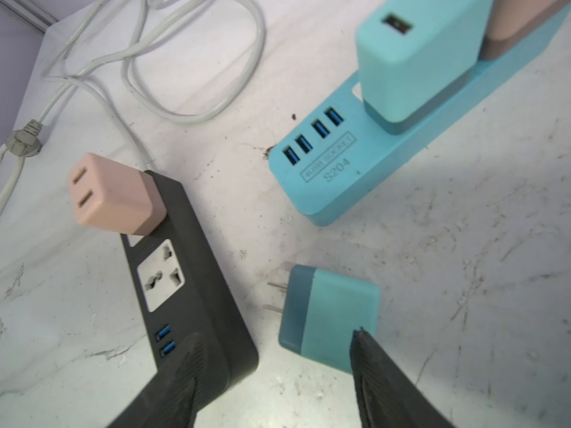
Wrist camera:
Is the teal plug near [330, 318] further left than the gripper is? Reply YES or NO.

NO

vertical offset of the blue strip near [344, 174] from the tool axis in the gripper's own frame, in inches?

It's 1.8 in up.

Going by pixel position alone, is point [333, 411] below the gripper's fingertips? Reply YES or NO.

YES.

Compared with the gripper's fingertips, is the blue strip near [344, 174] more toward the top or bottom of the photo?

The blue strip near [344, 174] is closer to the top edge than the gripper's fingertips.

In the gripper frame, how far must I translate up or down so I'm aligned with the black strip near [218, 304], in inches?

It's 1.4 in down.

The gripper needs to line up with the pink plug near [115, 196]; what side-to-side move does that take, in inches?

3.6 in left or so.

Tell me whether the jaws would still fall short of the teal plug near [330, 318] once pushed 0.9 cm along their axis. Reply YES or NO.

YES

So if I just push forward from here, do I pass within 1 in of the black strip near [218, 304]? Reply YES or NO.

NO

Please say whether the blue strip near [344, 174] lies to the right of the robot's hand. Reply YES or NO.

YES

